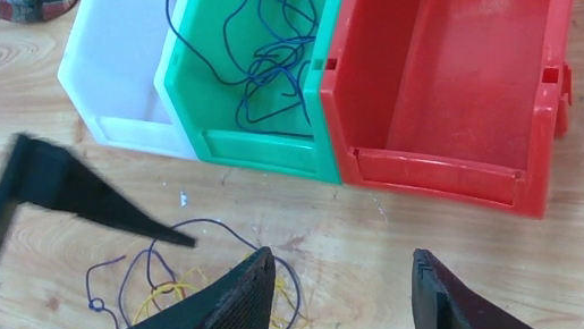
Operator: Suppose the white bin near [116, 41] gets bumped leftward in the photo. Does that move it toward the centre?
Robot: no
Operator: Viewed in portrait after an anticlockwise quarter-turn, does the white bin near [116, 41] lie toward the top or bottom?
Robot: bottom
